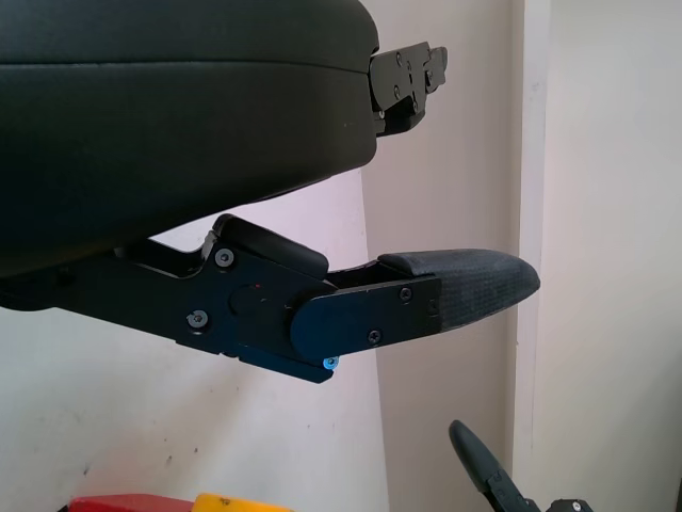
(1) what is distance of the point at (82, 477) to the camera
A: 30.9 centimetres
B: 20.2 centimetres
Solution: B
